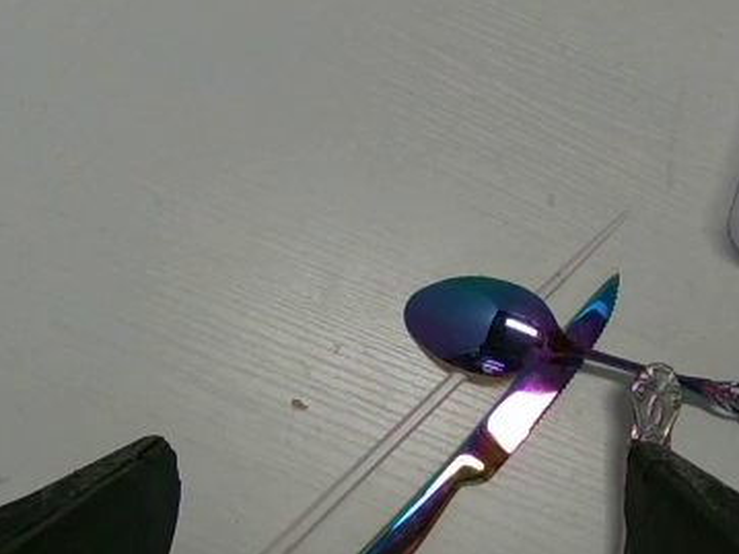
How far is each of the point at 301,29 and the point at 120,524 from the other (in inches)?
12.26

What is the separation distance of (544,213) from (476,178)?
0.036 metres

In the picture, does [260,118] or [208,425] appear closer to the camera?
[208,425]

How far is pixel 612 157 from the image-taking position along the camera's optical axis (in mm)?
396

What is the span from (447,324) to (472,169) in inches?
3.09

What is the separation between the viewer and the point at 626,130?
1.315 ft

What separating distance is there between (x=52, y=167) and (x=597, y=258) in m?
0.247

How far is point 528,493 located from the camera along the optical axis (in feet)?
1.134

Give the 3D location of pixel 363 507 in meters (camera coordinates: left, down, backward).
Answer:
(0.003, 0.098, -0.336)

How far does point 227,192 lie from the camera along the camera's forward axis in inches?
14.47

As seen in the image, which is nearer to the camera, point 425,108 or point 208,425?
point 208,425

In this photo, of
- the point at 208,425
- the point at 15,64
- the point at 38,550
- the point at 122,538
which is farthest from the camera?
the point at 15,64

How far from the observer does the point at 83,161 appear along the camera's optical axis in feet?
1.194

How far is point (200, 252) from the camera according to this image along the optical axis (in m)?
0.358

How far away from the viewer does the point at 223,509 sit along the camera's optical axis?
33.0 centimetres

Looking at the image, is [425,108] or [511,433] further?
[425,108]

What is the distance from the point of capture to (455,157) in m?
0.385

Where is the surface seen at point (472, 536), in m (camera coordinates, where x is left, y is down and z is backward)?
(-0.044, 0.112, -0.338)

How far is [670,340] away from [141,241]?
244mm

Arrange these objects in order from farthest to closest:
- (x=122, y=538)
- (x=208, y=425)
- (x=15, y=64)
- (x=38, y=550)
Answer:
1. (x=15, y=64)
2. (x=208, y=425)
3. (x=122, y=538)
4. (x=38, y=550)

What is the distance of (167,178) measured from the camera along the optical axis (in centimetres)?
36.6

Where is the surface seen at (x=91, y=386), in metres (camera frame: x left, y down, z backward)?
(0.114, 0.045, -0.337)

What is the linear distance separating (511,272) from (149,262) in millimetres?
160
